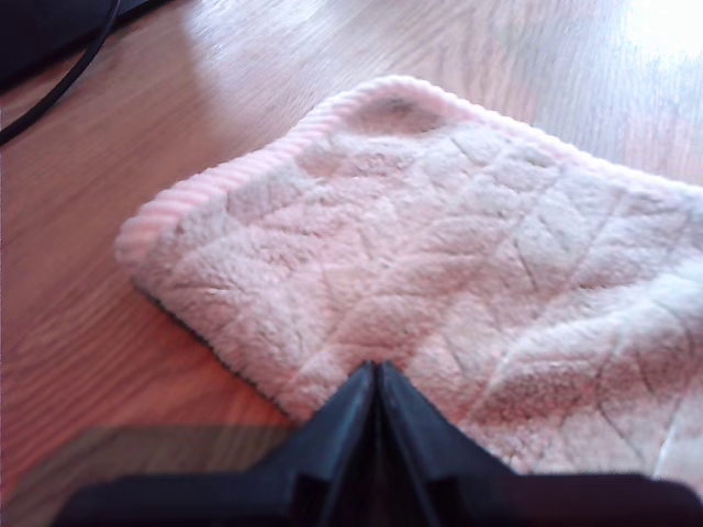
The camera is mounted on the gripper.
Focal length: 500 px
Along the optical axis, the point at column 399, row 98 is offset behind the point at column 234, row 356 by 5.8 cm.
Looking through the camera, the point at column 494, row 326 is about 13.3 cm away.
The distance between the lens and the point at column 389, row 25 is 25.8 cm.
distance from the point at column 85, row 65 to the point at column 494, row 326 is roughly 21.4 cm
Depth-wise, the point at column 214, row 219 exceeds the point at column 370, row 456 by 2.5 cm.
